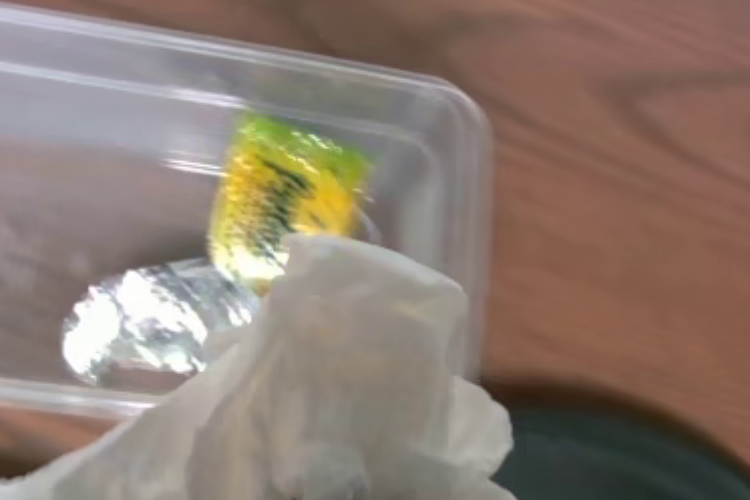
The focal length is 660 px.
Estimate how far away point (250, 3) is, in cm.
34.3
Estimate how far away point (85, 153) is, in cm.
31.2
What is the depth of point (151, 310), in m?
0.29
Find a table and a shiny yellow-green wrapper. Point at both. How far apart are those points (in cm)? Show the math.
Table: at (684, 123), depth ≈ 36.2 cm
Shiny yellow-green wrapper: at (286, 195), depth ≈ 28.2 cm
Offset in the image plane ≈ 22.4 cm
Depth offset = 36.2 - 28.2 = 8.0 cm
Straight-line distance = sqrt(offset in the image plane^2 + depth offset^2) = sqrt(22.4^2 + 8.0^2) = 23.8 cm
